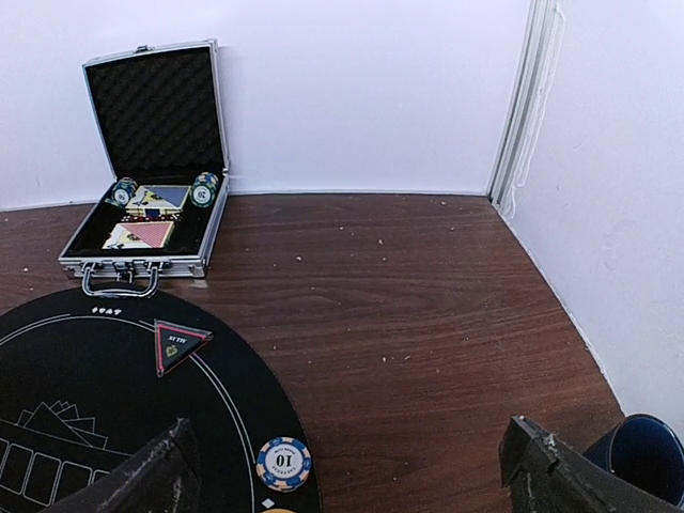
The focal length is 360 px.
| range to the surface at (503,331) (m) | 0.372 |
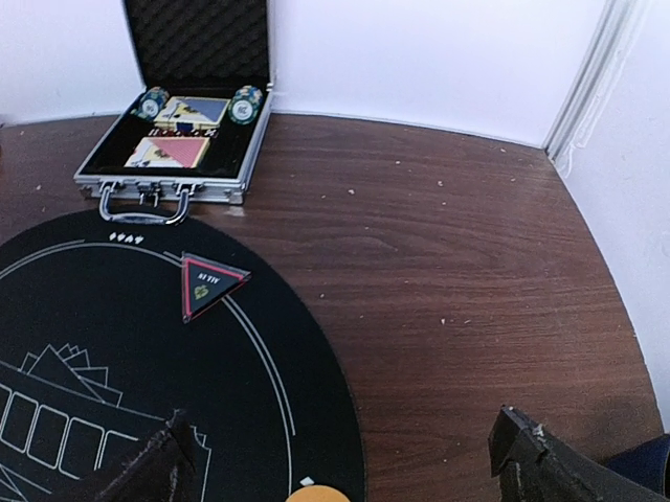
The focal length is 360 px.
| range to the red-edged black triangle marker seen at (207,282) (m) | 0.286 |
